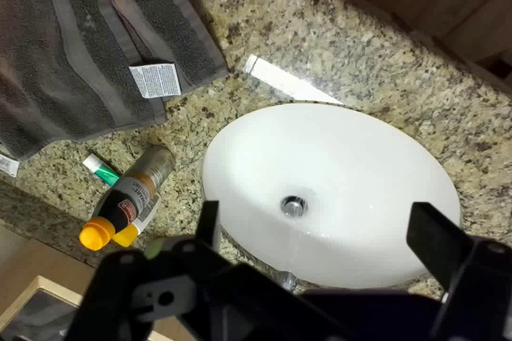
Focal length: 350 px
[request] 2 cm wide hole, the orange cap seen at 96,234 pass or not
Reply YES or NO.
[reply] NO
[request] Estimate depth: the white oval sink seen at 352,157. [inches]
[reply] 19.8
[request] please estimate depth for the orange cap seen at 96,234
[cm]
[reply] 40.3
